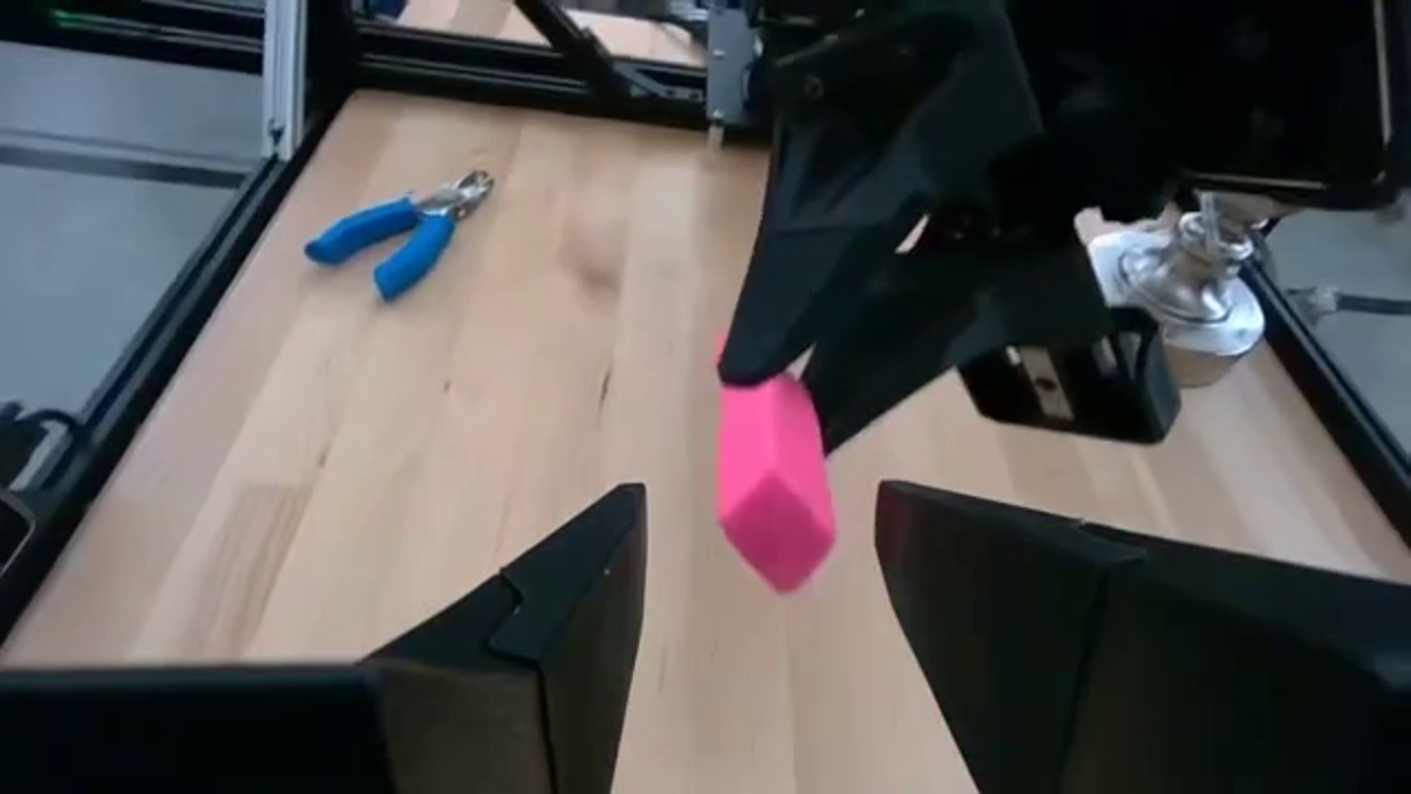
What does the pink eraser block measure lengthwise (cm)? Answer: 3.6 cm
